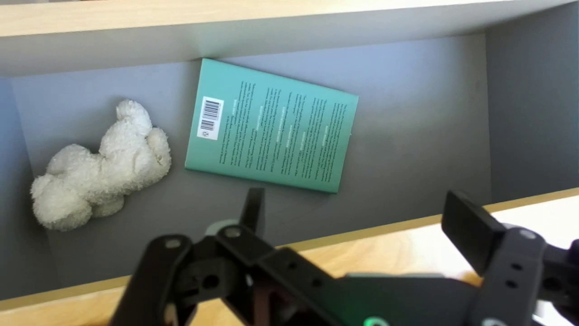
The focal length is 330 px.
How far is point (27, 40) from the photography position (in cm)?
29.7

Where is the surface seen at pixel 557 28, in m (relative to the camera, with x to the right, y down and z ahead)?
(0.344, -0.177, 0.431)

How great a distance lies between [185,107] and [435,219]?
0.364 meters

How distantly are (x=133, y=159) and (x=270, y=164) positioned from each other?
189 mm

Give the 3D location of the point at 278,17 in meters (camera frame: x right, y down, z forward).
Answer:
(-0.013, -0.144, 0.324)

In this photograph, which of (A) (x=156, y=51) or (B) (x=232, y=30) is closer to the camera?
(B) (x=232, y=30)

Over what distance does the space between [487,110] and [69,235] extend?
2.283ft

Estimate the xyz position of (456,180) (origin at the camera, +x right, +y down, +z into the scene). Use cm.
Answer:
(29.0, 2.9, 58.4)

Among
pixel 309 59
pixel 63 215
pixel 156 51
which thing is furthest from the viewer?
pixel 309 59

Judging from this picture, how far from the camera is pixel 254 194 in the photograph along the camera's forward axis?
0.147 metres

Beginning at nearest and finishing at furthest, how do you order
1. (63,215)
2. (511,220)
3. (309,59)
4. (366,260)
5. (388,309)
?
1. (388,309)
2. (366,260)
3. (511,220)
4. (63,215)
5. (309,59)

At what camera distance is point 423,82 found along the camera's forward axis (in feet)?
1.798

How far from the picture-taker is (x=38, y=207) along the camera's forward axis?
1.393 ft

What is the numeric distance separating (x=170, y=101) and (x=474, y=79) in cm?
49.5

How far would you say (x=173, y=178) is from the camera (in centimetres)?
49.6

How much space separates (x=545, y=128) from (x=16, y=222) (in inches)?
28.33

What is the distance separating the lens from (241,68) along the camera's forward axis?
472mm

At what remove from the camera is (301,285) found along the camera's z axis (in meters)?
0.084

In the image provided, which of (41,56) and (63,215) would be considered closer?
(41,56)

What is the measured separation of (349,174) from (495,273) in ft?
1.516

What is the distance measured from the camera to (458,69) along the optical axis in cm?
55.5

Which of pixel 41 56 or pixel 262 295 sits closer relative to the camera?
pixel 262 295

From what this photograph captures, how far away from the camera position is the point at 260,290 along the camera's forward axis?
0.311 feet
